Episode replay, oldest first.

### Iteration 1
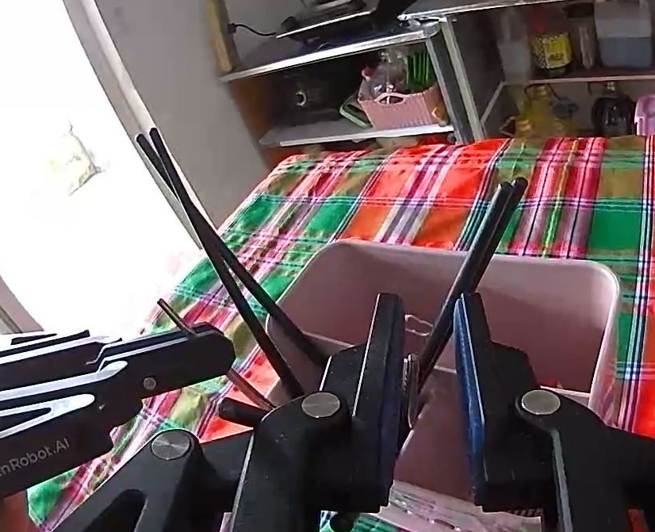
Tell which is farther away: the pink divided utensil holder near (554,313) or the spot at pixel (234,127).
the spot at pixel (234,127)

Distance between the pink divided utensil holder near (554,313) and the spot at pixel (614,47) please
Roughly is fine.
1259 millimetres


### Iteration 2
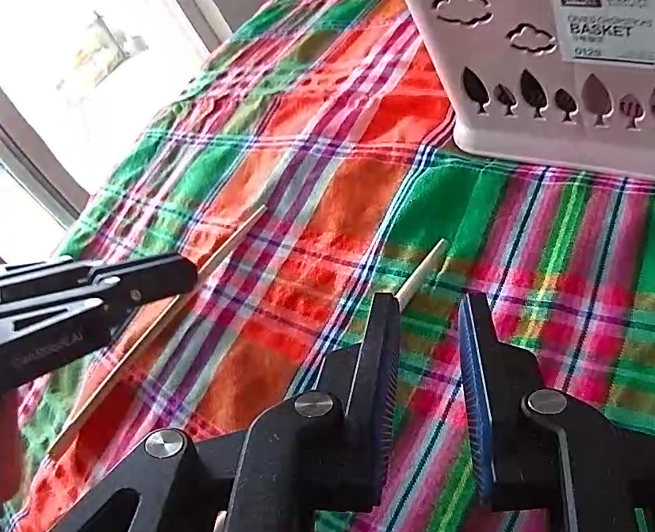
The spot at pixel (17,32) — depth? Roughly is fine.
1210 millimetres

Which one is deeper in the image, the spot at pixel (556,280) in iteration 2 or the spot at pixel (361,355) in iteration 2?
the spot at pixel (556,280) in iteration 2

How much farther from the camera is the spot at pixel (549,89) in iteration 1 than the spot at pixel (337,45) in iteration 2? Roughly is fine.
910 millimetres

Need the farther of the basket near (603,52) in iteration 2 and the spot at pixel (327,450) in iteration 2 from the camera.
the basket near (603,52) in iteration 2

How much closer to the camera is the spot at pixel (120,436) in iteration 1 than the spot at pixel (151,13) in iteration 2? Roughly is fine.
910 millimetres

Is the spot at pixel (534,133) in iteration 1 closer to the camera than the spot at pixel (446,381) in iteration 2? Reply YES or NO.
NO

